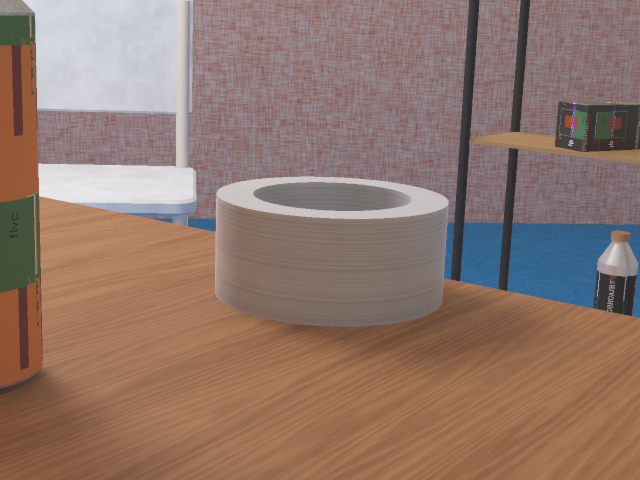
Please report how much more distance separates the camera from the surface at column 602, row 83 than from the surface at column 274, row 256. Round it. About 363 centimetres.
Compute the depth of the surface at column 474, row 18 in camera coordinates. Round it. About 169 centimetres.
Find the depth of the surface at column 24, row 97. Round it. About 34 centimetres.
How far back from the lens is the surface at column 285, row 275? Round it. About 45 centimetres.
